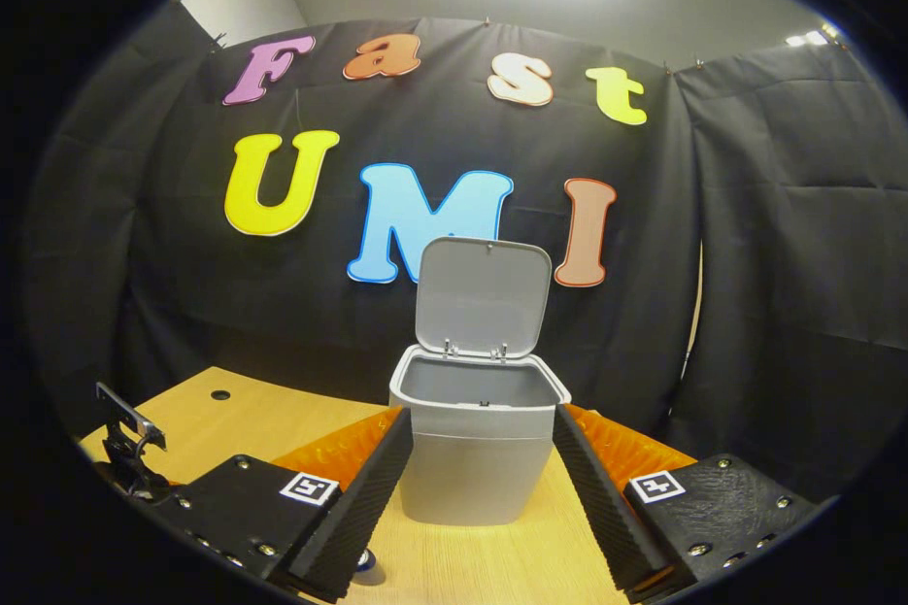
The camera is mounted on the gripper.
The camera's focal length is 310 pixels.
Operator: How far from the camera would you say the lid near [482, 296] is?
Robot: I'd say 0.435 m.
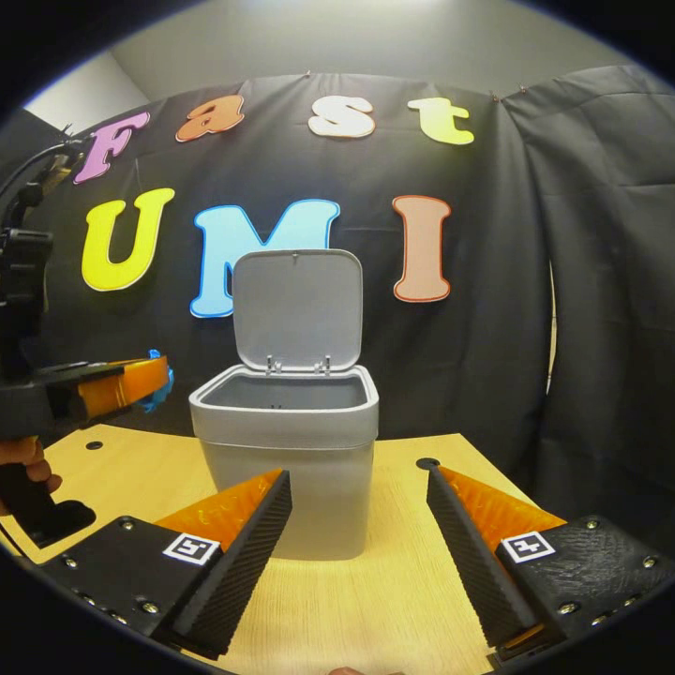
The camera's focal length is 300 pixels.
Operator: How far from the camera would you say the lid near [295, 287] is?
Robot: I'd say 0.396 m.
